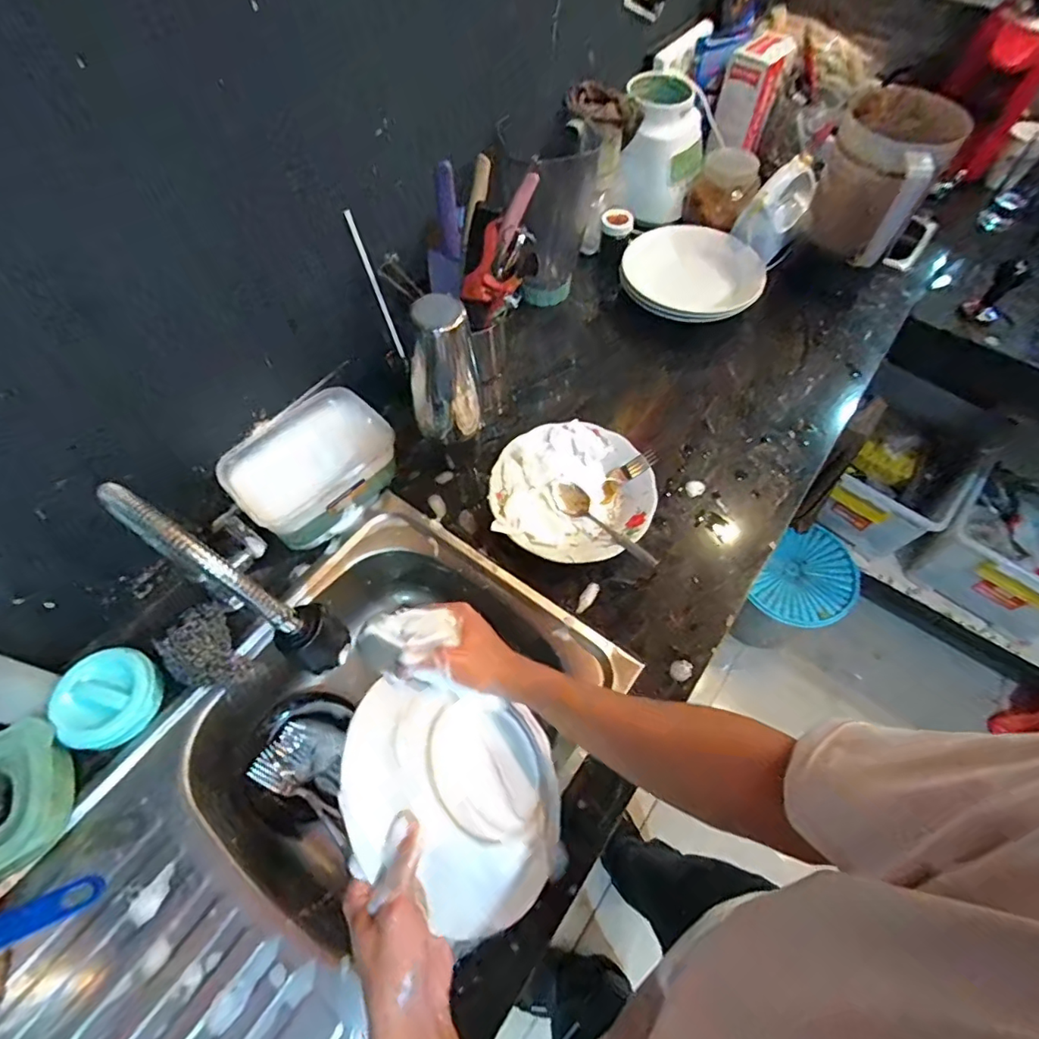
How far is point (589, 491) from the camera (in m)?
0.683
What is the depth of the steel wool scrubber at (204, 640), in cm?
60.3
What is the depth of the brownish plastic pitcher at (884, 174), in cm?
79.1
